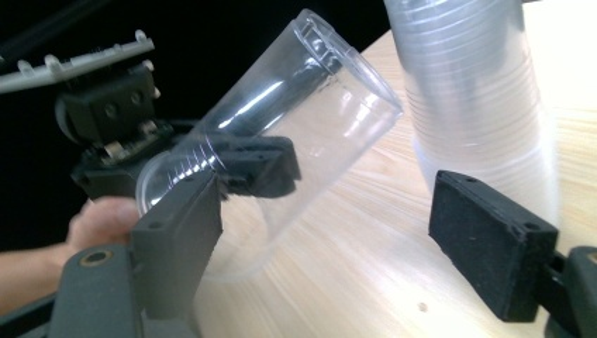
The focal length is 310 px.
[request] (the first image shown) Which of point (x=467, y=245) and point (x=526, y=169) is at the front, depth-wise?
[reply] point (x=467, y=245)
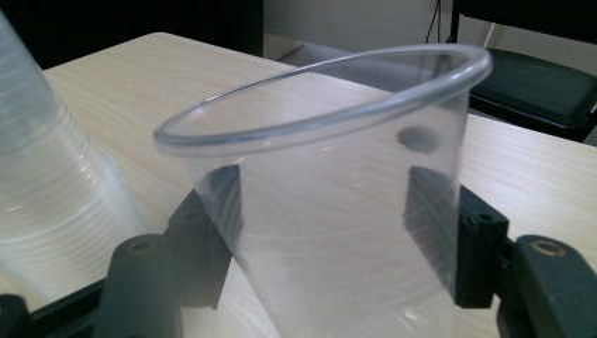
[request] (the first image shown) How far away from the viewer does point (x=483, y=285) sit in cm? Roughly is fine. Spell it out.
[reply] eight centimetres
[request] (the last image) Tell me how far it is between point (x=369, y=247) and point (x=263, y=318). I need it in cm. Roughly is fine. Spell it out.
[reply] fifteen centimetres
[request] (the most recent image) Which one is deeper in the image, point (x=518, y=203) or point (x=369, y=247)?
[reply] point (x=518, y=203)
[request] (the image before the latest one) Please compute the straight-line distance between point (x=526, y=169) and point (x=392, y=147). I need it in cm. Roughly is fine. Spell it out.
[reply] twenty centimetres
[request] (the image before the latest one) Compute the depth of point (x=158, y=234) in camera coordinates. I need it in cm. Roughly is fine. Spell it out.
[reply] six centimetres
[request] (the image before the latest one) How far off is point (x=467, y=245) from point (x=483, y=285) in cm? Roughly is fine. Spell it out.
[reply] one centimetre
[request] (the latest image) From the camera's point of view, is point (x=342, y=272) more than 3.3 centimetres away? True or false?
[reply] true
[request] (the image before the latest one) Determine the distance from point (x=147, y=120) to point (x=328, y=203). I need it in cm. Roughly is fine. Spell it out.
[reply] twenty centimetres
